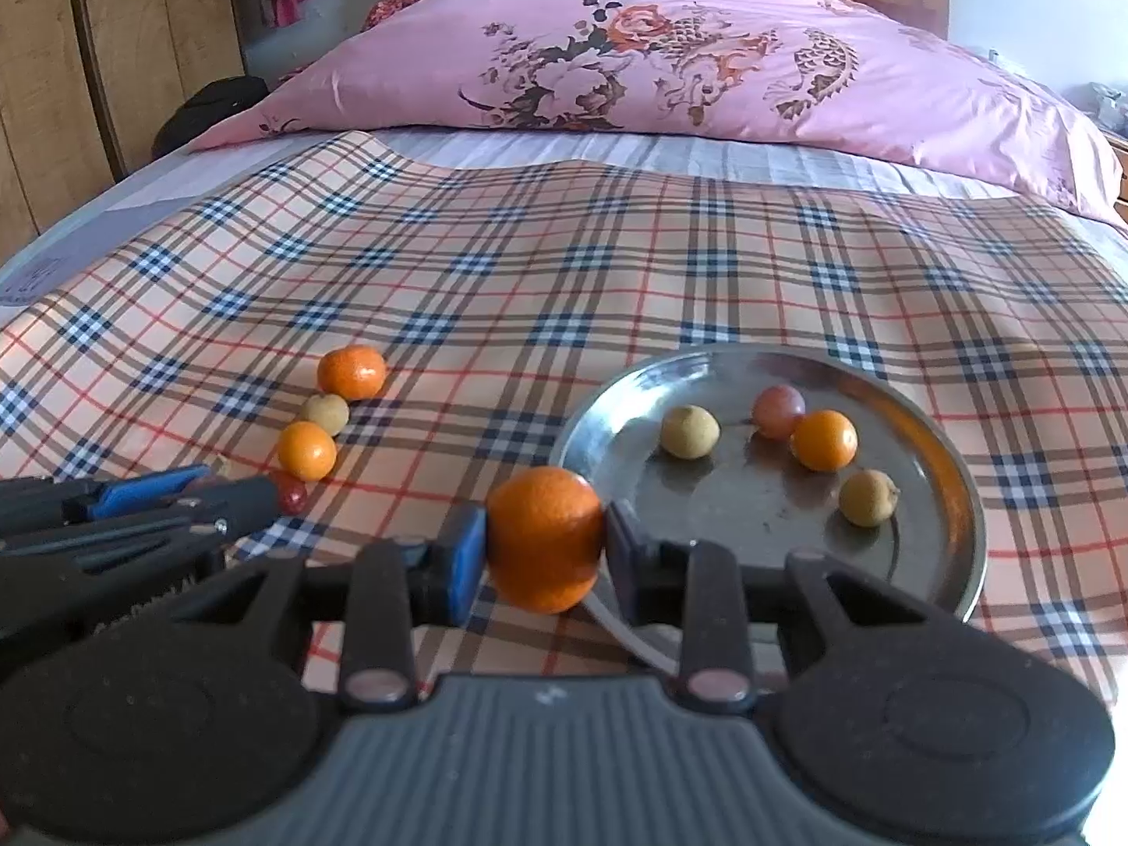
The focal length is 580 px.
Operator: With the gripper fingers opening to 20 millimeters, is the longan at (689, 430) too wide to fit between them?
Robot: yes
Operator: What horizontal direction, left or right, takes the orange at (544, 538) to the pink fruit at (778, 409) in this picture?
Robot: right
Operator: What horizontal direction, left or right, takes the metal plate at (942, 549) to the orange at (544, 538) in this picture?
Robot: left
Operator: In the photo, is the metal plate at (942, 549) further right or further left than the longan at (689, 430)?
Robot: right
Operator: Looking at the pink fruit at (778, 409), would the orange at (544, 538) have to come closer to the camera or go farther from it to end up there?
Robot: farther
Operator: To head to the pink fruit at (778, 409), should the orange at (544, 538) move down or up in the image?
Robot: up
